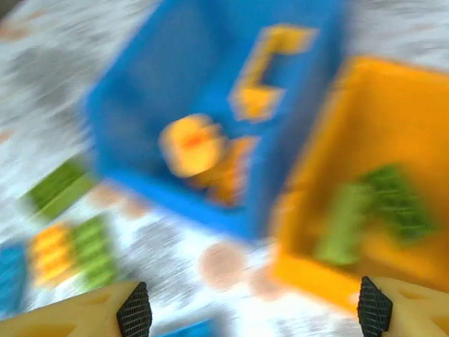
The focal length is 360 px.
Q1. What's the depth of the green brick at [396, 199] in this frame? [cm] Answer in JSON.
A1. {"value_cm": 28}

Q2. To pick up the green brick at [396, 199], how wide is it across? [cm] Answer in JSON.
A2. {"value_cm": 3}

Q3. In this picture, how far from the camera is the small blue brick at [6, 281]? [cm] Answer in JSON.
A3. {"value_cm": 31}

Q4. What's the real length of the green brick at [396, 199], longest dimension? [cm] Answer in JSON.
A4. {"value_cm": 6}

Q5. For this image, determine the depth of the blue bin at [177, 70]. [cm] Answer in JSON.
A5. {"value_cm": 34}

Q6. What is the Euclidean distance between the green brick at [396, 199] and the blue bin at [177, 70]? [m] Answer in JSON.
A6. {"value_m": 0.23}

